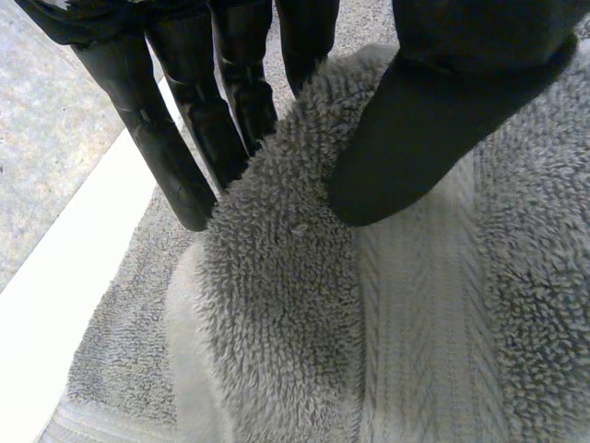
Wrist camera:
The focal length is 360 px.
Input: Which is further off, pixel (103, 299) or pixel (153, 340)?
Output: Pixel (103, 299).
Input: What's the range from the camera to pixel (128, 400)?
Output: Around 190mm.
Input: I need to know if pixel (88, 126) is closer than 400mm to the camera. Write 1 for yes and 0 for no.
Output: 0
